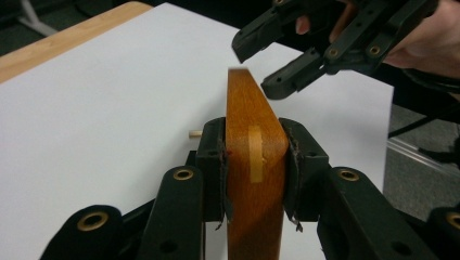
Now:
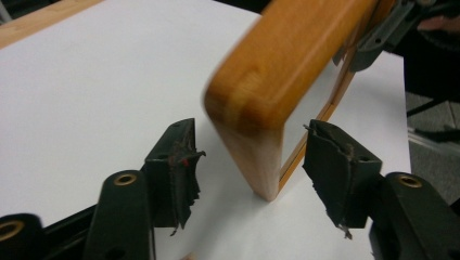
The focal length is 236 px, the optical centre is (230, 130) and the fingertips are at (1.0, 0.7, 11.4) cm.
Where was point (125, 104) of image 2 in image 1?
[140, 119]
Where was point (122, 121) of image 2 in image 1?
[137, 134]
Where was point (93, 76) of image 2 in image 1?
[115, 92]
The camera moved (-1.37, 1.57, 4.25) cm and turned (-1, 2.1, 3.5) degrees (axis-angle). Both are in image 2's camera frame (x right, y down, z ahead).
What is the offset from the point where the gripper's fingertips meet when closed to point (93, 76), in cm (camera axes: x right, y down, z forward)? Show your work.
Same point in image 1: (115, 92)
Lens distortion: small
Without the rotation = (115, 92) rotated by (1, -2.1, -3.5) degrees = (101, 95)
Parallax in y = 95 - 76 = 19 px
Pixels from centre = 95 - 130 = -35 px
Depth = (focal length · move down - pixels from centre · move ahead) / parallax = (236 · 1.57 - (-35) · 4.25) / 19 = (370.52 - (-148.75)) / 19 = 519.27 / 19 = 27.3 cm
Right of the camera = (x - centre x) · depth / focal length = (93 - 230) · 27.3 / 236 = -15.8 cm
Down from the camera = (y - centre y) · depth / focal length = (76 - 130) · 27.3 / 236 = -6.2 cm
Offset = (right, down, depth) - fingertips = (-15.8, -6.2, 27.3) - (1.0, 0.7, 11.4) = (-16.8, -6.9, 15.9) cm
Is that point where the fingertips would close? no
